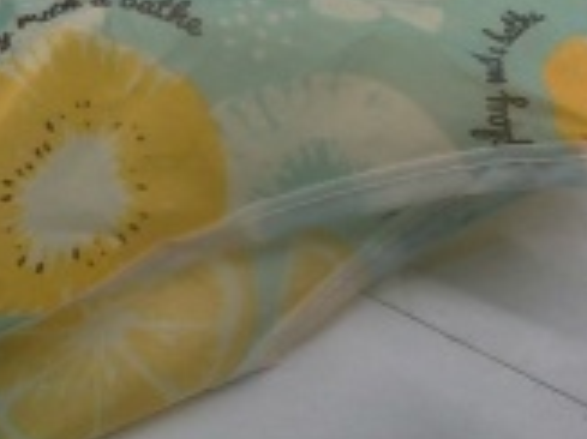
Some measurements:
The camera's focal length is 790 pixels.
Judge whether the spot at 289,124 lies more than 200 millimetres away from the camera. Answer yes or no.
no
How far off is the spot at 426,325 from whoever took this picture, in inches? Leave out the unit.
5.7
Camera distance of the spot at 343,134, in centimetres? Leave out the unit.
12.4
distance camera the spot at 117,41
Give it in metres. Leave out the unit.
0.115
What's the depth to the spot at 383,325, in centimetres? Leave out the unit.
14.4
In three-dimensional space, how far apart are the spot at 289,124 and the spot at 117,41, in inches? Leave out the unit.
1.2
